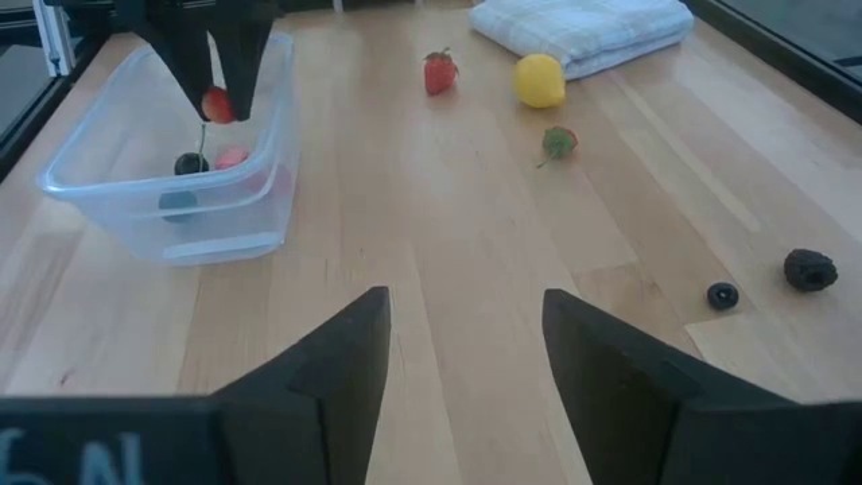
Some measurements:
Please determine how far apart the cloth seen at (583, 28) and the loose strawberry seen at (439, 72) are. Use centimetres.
I get 13.9 cm.
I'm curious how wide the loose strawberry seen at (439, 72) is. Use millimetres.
I'd say 31 mm.
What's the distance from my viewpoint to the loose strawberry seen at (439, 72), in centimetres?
39.5 cm.
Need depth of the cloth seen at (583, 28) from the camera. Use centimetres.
39.8 cm.
